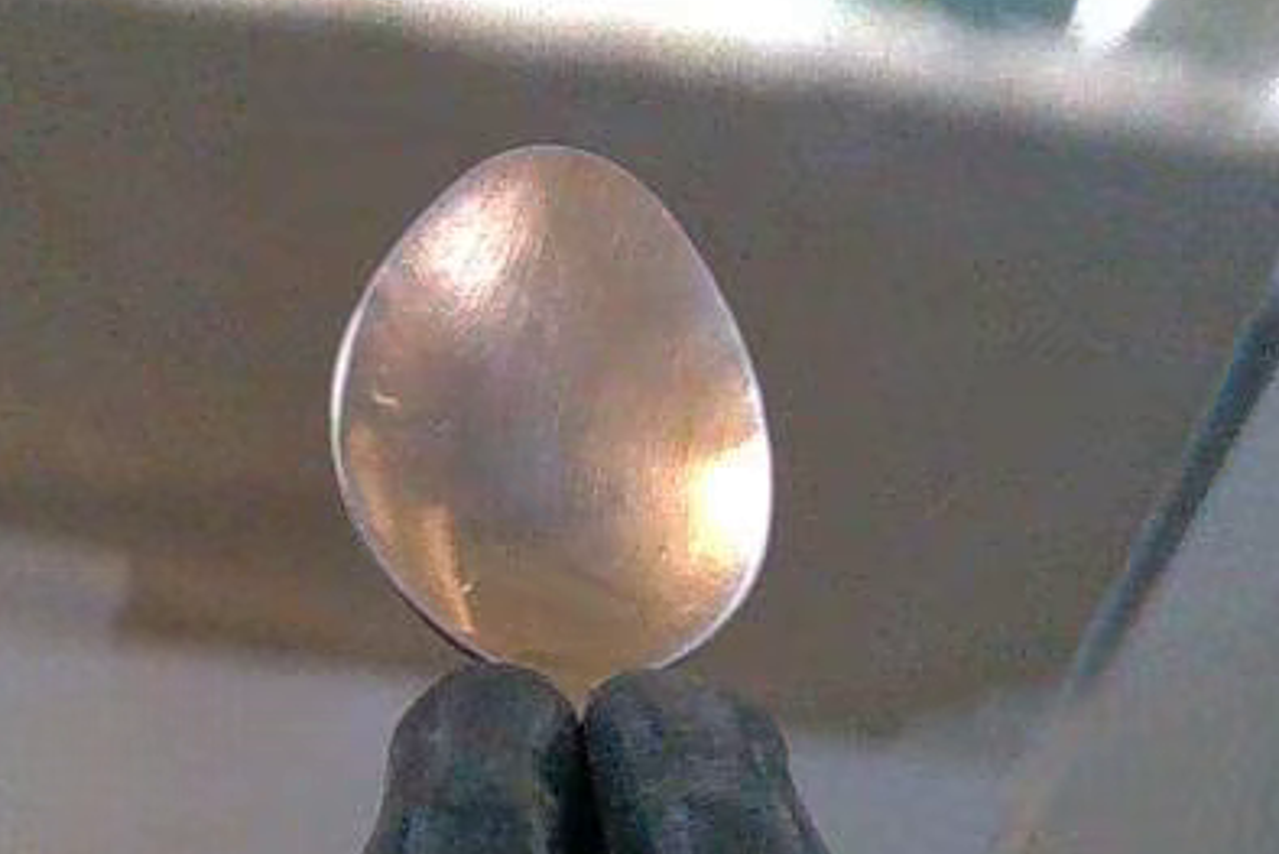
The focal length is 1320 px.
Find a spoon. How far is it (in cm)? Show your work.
Pixel: (553, 452)
Edge pixels: (415, 222), (696, 644)
Size in the image = sqrt((696 - 415)^2 + (644 - 222)^2) = 507 px
Physical size ≈ 5.1 cm
Distance = focal length * physical size / size in the image = 1320 * 5.1 / 507 = 13.3 cm
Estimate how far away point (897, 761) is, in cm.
37.4
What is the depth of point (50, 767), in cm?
39.9
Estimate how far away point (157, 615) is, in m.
0.360
